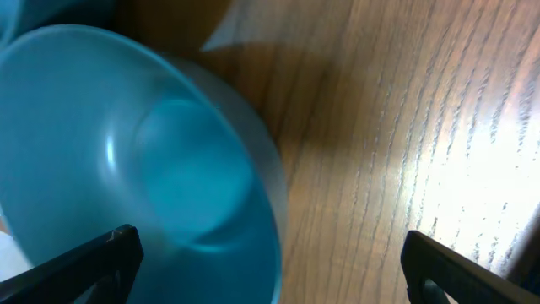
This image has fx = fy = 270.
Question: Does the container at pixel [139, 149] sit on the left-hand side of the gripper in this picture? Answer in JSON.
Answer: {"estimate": true}

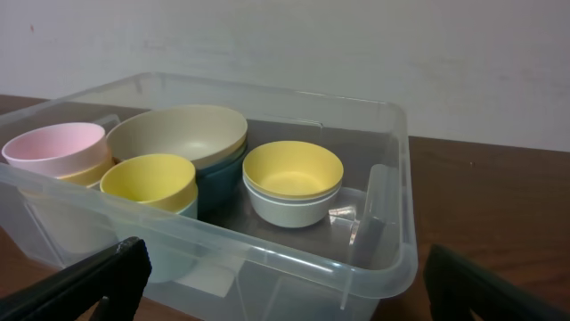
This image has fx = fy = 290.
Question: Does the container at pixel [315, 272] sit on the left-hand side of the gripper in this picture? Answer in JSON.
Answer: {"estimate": false}

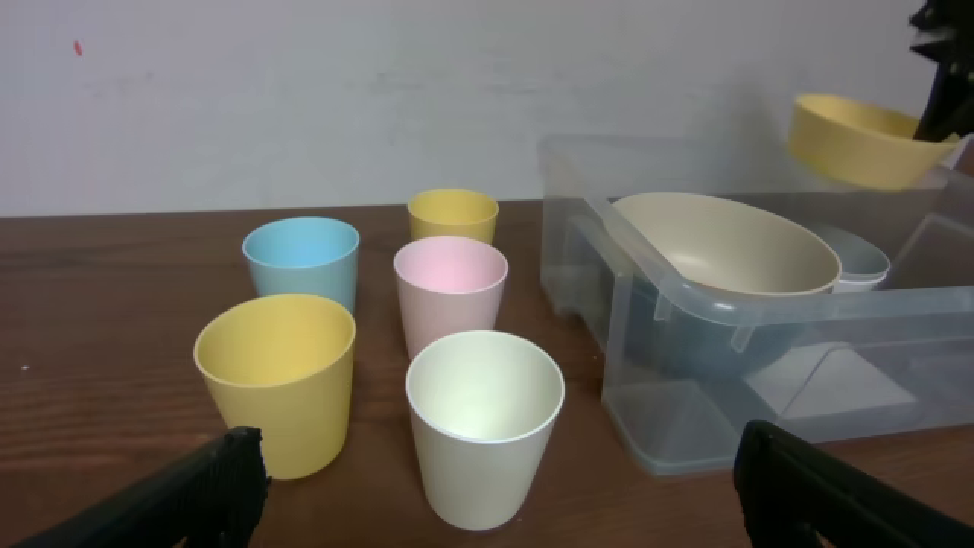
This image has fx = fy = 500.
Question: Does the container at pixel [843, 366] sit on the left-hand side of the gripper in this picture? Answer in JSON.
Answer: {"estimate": false}

